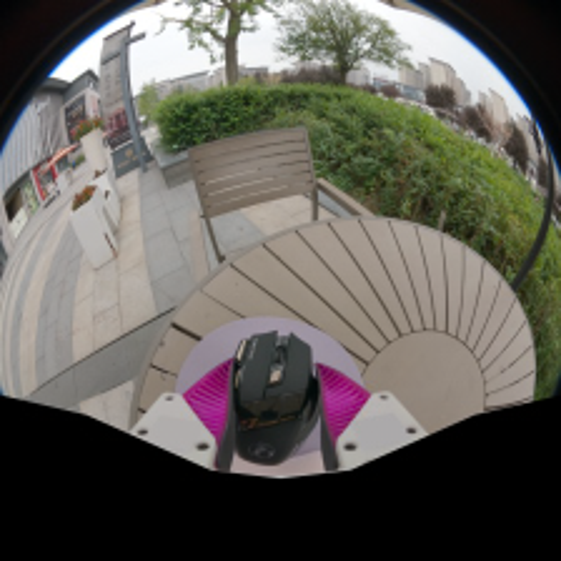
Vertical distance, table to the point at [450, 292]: 0 mm
